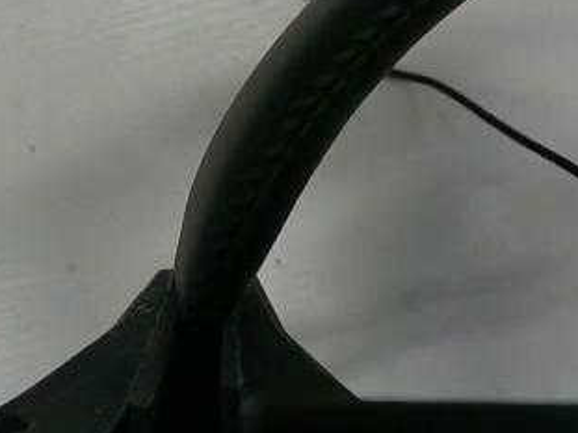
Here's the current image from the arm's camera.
Is the spot at pixel (484,188) in excess of 20 cm from the lens? Write 1 for yes and 0 for no. 1
In this picture, how far from the camera is the spot at pixel (407,207)? Round it. Roughly 28 cm.
Pick the nearer of the spot at pixel (428,179) and the spot at pixel (229,170). The spot at pixel (229,170).
Of the spot at pixel (116,376) and the spot at pixel (497,290), is the latter farther from the camera? Write 1 for yes and 0 for no. 1
So how far away from us is the spot at pixel (127,10) in this picture? Round it. Roughly 25 cm.
Please estimate how far the spot at pixel (229,170) lies from the spot at pixel (116,376). Round it. Roughly 3 cm.
